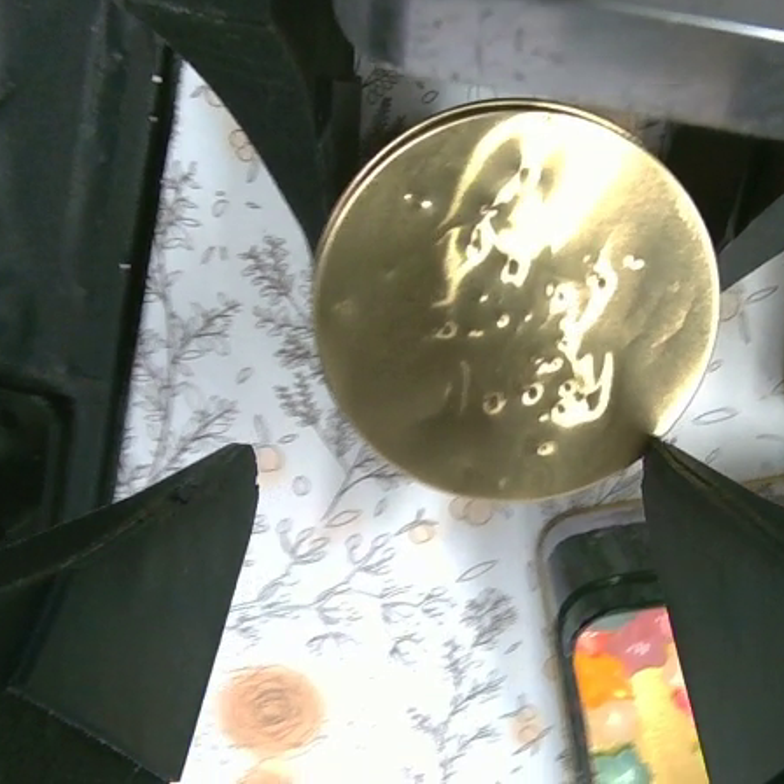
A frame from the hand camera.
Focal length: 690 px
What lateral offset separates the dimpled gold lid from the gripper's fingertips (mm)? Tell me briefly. 14 mm to the right, approximately.
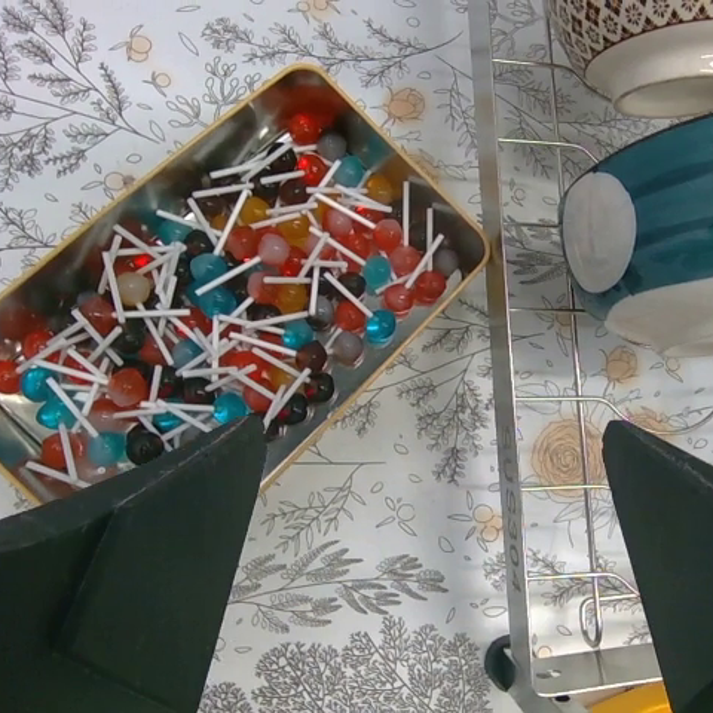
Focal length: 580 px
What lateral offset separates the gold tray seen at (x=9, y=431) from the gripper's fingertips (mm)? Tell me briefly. 173 mm to the left, approximately.
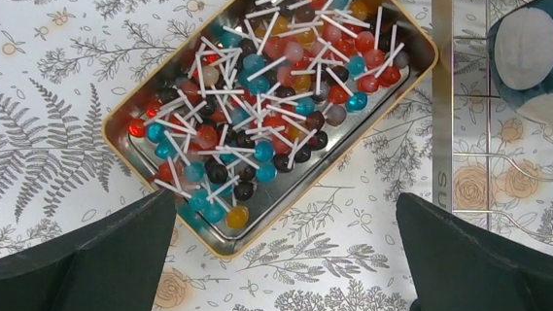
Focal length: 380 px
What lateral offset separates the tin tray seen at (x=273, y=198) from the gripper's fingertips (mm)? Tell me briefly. 10 mm to the left, approximately.
